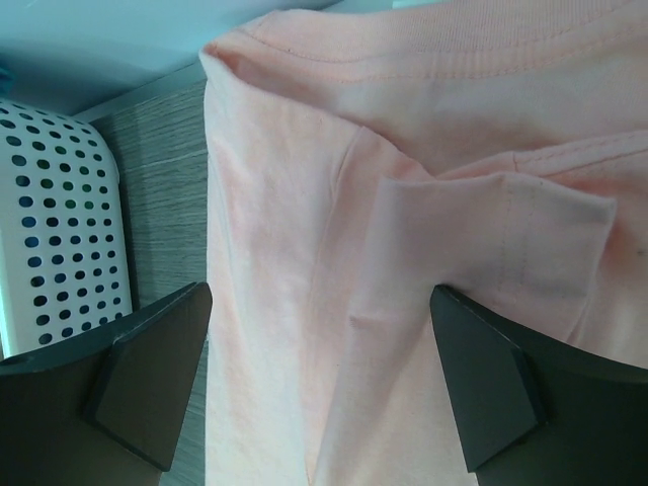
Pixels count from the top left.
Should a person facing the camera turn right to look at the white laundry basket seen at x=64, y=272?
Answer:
Yes
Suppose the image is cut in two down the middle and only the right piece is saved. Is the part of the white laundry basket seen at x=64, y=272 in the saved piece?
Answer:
No
